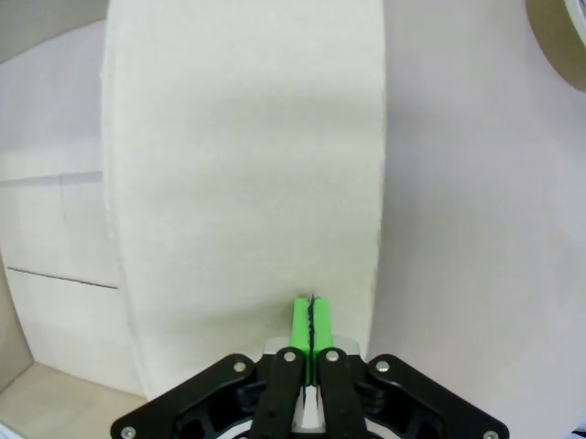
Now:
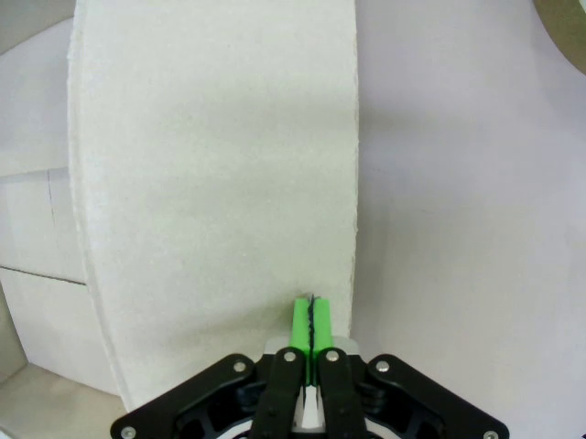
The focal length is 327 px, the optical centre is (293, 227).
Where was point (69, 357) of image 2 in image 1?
[77, 356]
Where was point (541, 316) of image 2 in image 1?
[533, 319]
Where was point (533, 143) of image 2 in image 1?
[526, 155]
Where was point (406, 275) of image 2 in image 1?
[404, 279]
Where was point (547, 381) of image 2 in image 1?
[540, 382]
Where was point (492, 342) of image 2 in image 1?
[486, 343]
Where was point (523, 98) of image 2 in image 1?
[517, 112]
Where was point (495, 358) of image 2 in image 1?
[489, 358]
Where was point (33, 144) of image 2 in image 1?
[46, 149]
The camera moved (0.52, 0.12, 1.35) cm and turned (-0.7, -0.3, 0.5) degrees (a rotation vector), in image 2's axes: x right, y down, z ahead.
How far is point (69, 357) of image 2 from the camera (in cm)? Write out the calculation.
Match in image 1: (77, 356)
Lens distortion: too large to triangulate
Depth ~ 25.6 cm
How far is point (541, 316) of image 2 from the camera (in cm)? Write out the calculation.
Match in image 1: (533, 319)
Lens distortion: too large to triangulate
Depth ~ 19.8 cm
